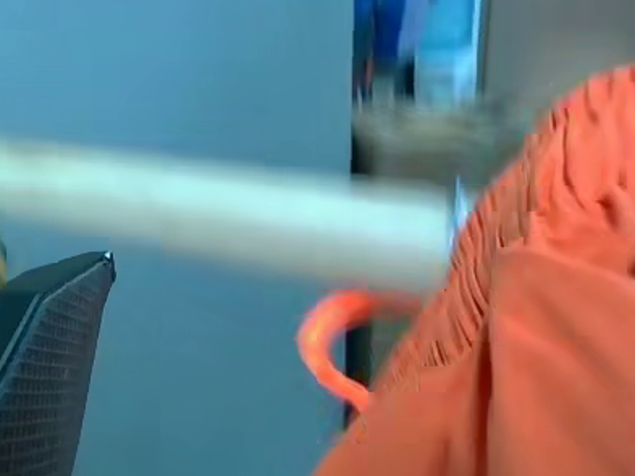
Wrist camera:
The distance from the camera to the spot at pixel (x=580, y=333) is 3.1 in.
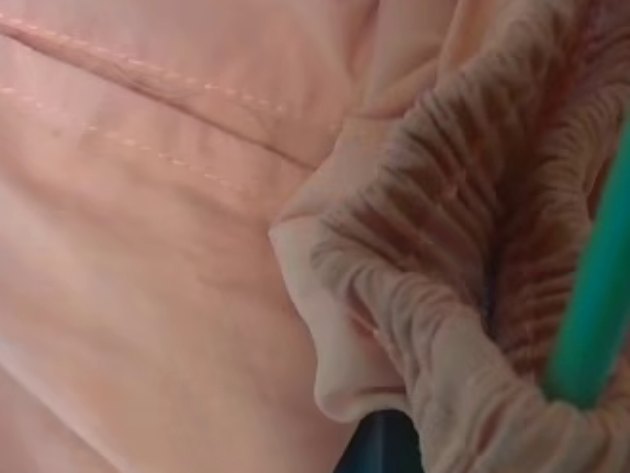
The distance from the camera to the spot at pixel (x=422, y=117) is 2.7 in.
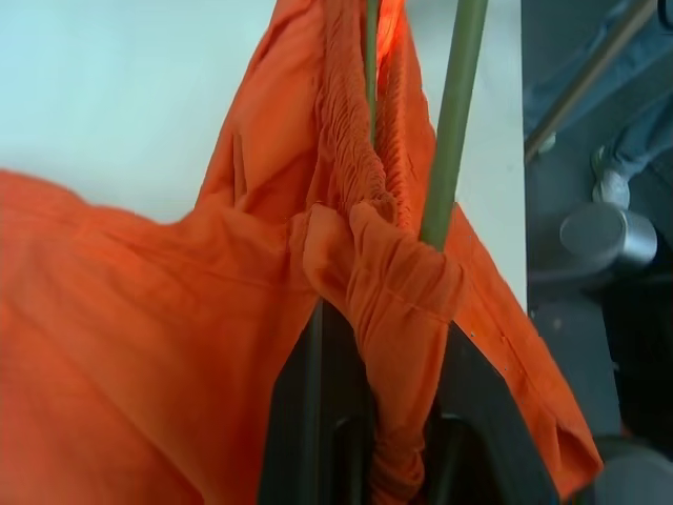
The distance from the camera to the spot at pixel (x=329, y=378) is 2.4 in.
